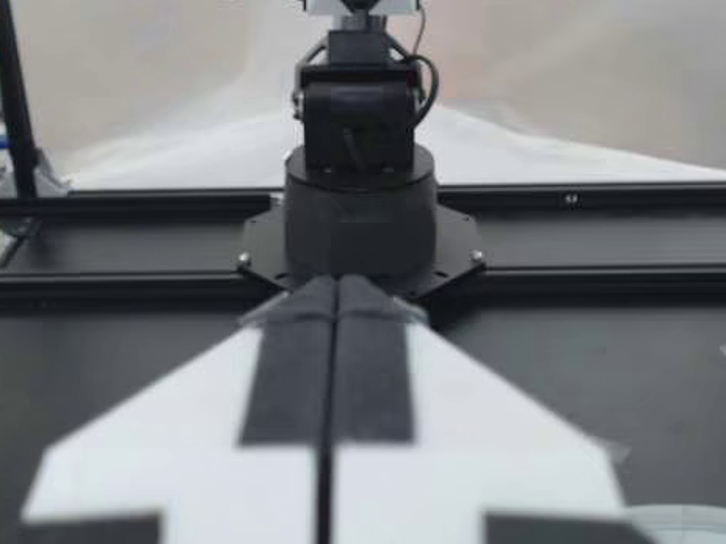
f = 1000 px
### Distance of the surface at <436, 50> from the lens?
121.8 cm.

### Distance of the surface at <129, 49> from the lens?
106.8 cm.

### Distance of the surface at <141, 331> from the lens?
79.4 cm.

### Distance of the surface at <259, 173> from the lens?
109.2 cm.

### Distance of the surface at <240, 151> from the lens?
112.1 cm.

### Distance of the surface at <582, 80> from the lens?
113.9 cm.

